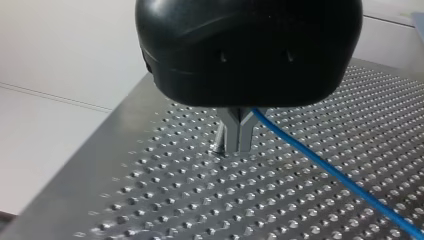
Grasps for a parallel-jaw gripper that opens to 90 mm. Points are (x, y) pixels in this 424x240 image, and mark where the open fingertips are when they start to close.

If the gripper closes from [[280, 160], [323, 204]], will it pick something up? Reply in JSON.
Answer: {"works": false, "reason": "misses"}

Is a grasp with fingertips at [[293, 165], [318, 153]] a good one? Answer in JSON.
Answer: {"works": true}

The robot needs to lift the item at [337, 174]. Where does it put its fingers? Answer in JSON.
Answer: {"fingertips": [[318, 175], [333, 164]]}

